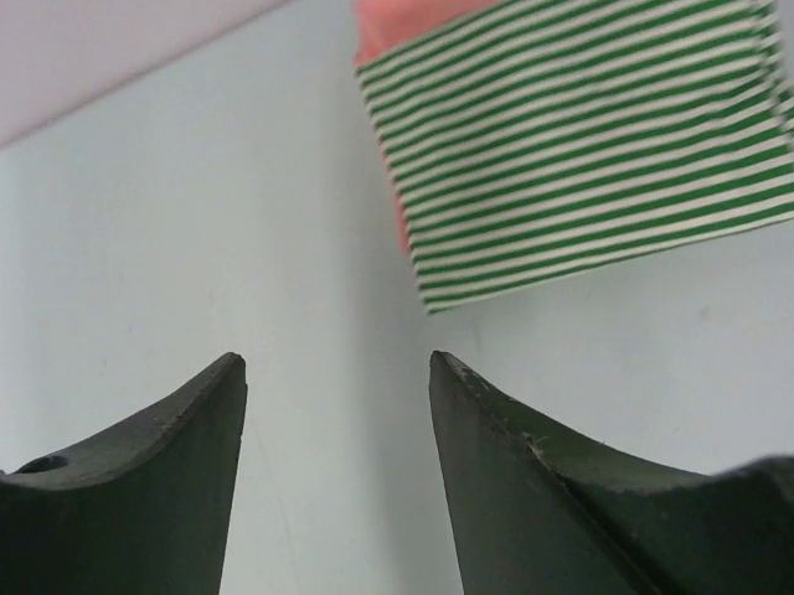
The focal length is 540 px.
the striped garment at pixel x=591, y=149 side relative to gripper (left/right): right
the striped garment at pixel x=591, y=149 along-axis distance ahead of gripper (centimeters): 18
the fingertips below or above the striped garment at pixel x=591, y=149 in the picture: below
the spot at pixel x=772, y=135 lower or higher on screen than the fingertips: higher
